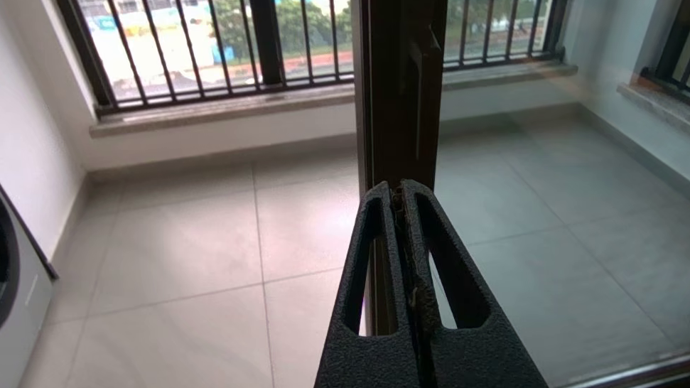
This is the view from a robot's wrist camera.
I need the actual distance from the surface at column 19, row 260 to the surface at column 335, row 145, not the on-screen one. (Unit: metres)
1.29 m.
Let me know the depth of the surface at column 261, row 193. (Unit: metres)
1.95 m.
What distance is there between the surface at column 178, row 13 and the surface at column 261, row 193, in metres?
0.87 m.
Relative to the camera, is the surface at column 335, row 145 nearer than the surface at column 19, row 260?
No.
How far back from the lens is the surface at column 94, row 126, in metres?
1.95 m.
